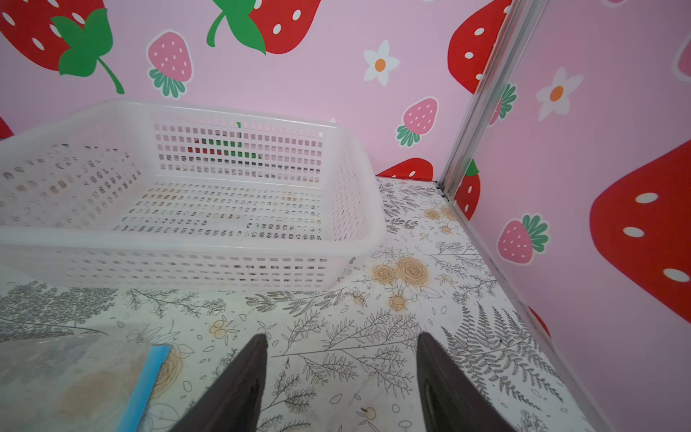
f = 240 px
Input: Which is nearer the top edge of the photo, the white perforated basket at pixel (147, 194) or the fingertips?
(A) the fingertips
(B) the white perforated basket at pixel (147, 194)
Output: B
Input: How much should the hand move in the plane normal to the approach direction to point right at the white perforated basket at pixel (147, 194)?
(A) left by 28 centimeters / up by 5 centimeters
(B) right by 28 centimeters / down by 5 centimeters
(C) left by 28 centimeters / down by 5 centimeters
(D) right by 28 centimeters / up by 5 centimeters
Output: C
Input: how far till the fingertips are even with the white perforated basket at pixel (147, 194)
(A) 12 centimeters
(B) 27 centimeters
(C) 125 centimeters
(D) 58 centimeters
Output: B
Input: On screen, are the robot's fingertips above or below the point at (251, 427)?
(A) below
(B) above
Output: B
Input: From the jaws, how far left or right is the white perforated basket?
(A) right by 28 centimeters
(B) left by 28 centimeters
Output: B
